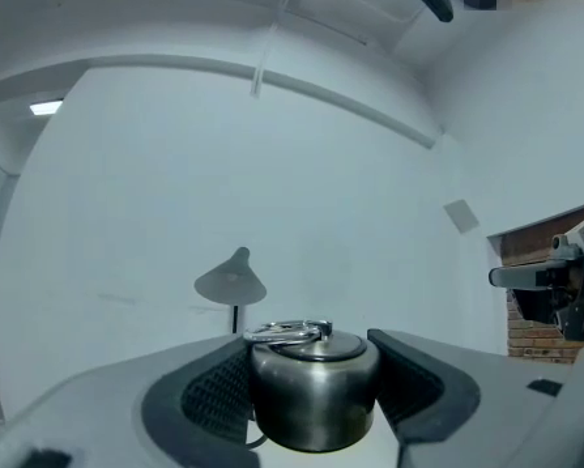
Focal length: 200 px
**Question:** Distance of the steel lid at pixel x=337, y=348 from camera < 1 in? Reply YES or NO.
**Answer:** NO

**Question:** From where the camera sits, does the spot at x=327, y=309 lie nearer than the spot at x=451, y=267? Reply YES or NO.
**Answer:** YES

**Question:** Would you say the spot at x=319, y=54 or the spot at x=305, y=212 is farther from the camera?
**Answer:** the spot at x=319, y=54

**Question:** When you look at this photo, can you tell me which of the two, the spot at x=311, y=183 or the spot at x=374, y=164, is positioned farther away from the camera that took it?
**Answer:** the spot at x=374, y=164

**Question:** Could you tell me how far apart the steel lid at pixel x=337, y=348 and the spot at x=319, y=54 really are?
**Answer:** 64.4 in

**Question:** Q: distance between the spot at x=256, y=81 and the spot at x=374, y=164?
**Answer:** 29.8 in

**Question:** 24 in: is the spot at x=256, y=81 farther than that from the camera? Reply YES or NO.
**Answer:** YES

